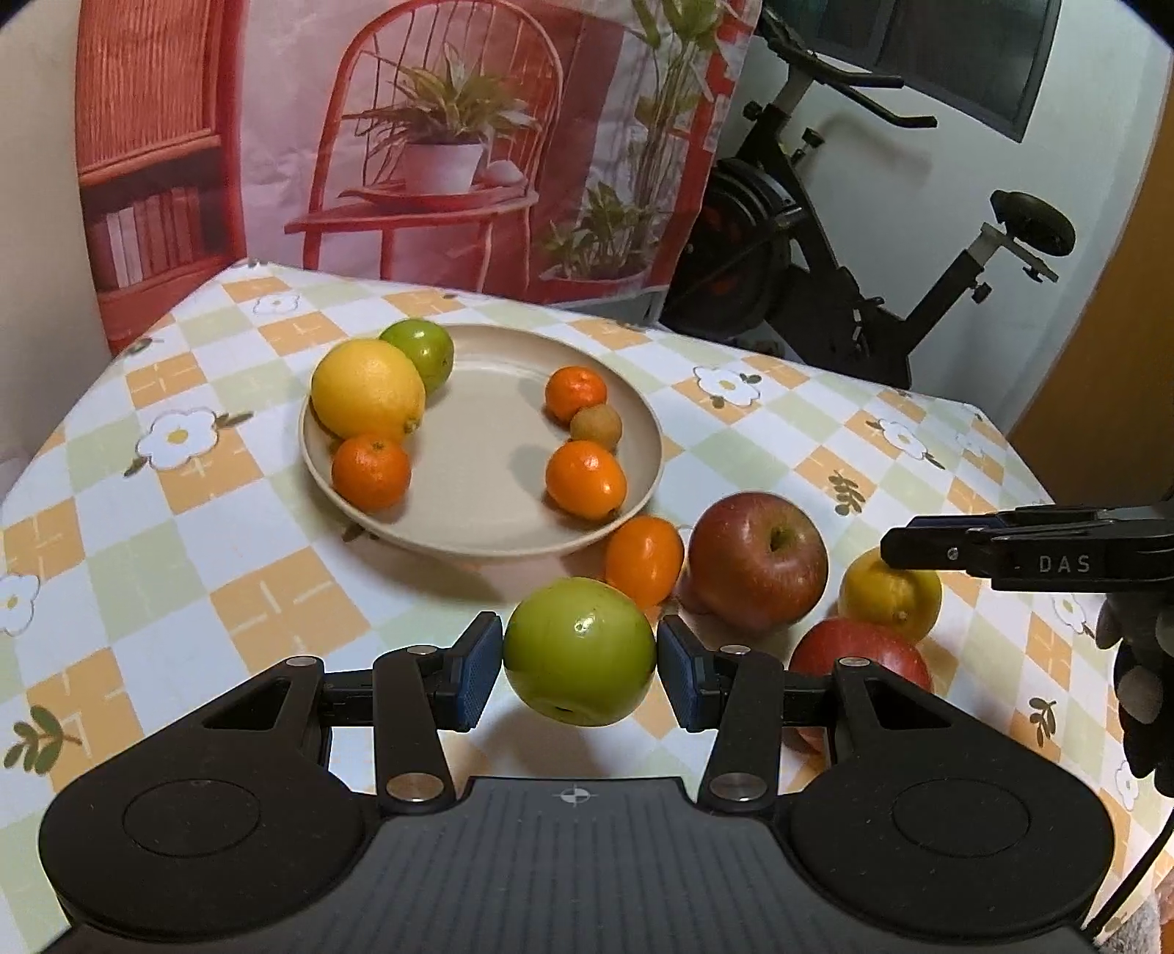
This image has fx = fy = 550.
**Question:** Would a robot that believes the green apple at pixel (580, 647) is further left than the lemon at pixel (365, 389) in this view be mistaken?
**Answer:** Yes

**Question:** To centre the lemon in a zoomed-in view, which direction should the image itself be dragged, left or right?
**Answer:** Right

